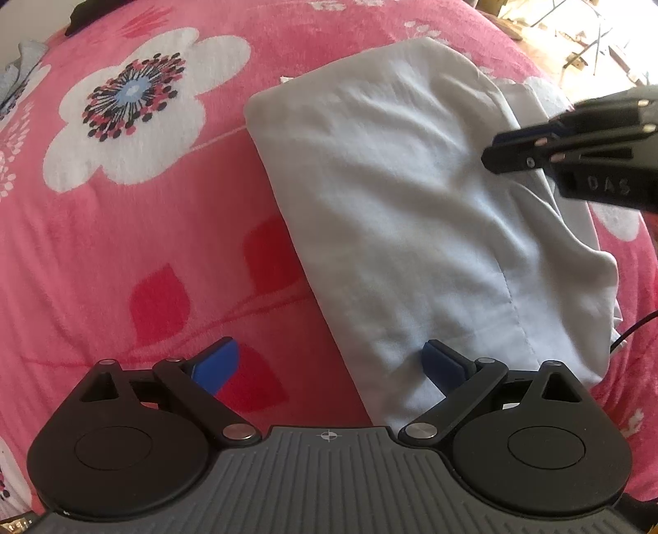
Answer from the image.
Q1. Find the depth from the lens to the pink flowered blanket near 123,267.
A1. Estimated at 15.8 centimetres.

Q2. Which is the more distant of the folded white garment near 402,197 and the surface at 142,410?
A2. The farther one is the folded white garment near 402,197.

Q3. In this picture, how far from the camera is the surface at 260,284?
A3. Roughly 16.1 centimetres.

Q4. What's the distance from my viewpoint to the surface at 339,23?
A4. Around 23.0 centimetres.

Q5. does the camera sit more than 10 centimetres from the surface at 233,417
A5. nope

